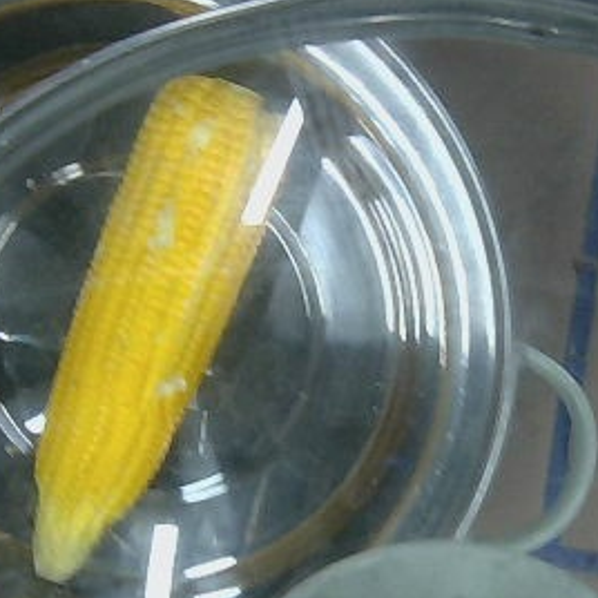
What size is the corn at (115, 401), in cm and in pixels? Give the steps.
True size ≈ 18.0 cm
Endpoints: (47, 576), (238, 88)
Apparent size = √((238 - 47)² + (576 - 88)²) = 524 px
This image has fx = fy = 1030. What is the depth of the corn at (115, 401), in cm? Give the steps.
Distance = focal length · true size / apparent size = 1030 · 18.0 / 524 = 35.4 cm
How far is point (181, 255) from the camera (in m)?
0.342
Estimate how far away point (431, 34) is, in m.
0.174
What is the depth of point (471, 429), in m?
0.325
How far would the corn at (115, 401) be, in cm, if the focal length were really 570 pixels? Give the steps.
Distance = focal length · true size / apparent size = 570 · 18.0 / 524 = 19.6 cm
